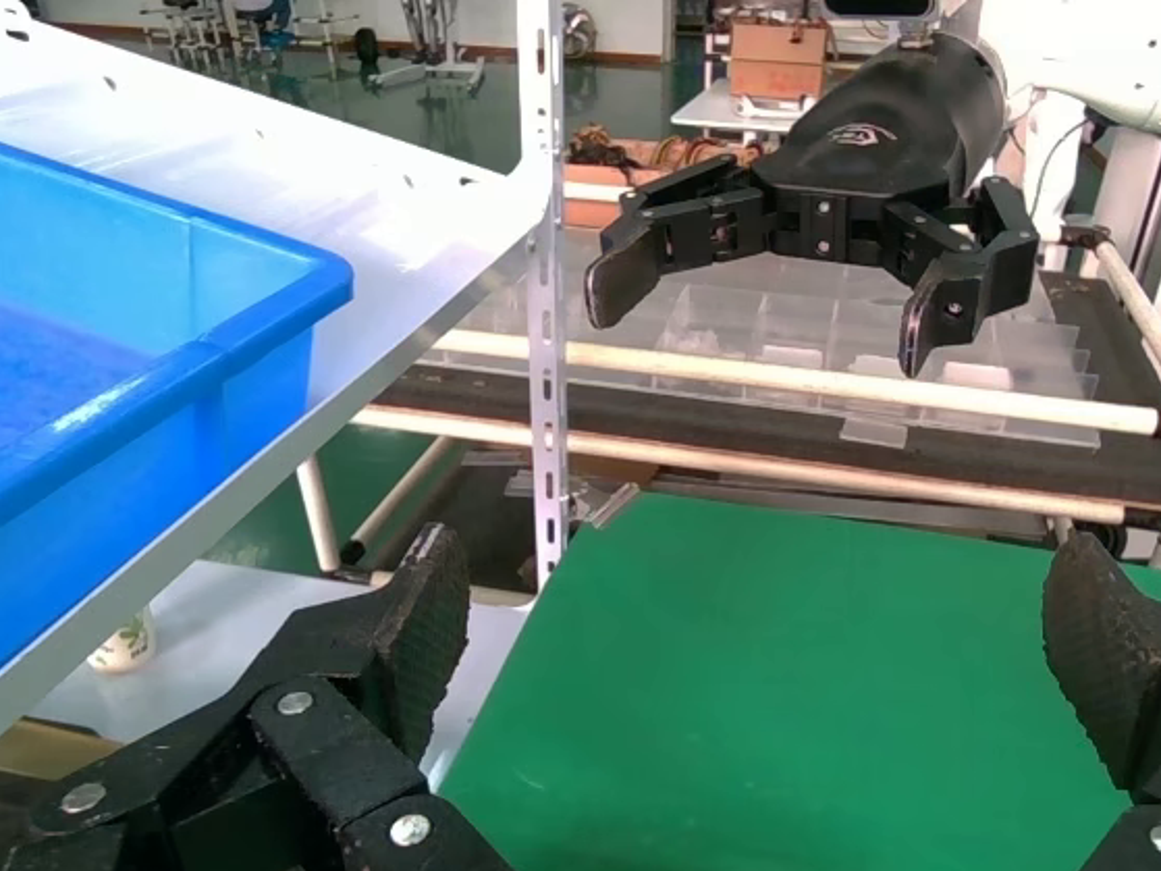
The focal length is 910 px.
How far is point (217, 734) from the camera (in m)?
0.10
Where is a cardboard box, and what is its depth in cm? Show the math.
Position in the image: (779, 50)
Opposite edges: (732, 59), (825, 62)
Apparent size = √((825 − 732)² + (62 − 59)²) = 93 px
Actual size ≈ 32.5 cm
Depth = focal length × actual size / apparent size = 910 × 32.5 / 93 = 318.0 cm
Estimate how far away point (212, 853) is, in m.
0.10
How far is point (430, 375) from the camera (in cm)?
109.1
